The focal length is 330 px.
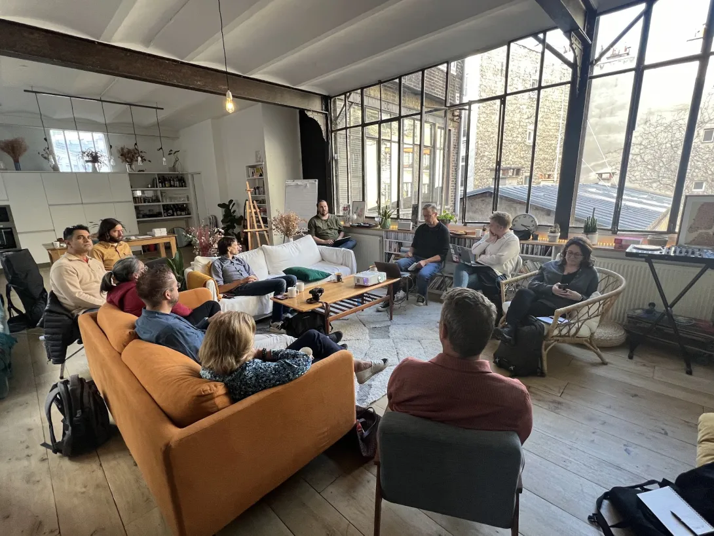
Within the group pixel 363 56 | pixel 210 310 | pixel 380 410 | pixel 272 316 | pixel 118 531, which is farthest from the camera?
pixel 363 56

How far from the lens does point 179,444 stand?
1.11 metres

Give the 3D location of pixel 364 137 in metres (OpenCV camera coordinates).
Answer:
(0.13, -2.26, 5.65)

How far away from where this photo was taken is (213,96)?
5656 millimetres

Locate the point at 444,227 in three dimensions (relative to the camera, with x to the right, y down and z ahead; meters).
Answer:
(1.12, -0.52, 4.16)

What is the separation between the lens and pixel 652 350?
2871 mm

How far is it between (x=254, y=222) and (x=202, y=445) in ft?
15.4

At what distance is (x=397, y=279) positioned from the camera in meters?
3.64

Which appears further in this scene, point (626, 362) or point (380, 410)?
point (626, 362)

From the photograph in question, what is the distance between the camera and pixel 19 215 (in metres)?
6.47

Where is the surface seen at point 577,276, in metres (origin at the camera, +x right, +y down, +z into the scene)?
(1.85, 0.07, 2.73)

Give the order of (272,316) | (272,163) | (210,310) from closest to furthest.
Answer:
(210,310)
(272,316)
(272,163)

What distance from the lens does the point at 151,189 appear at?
816cm

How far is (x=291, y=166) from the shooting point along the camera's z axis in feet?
21.4

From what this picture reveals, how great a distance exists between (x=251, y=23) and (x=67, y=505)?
4.11 m

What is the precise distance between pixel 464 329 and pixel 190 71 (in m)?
4.80

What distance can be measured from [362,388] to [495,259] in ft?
6.58

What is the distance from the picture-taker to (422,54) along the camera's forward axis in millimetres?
4258

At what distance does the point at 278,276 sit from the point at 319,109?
11.0 ft

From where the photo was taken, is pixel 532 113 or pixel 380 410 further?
pixel 532 113

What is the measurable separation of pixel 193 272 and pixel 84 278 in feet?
2.79

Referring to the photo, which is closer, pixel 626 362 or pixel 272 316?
pixel 626 362

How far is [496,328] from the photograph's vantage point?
277 centimetres
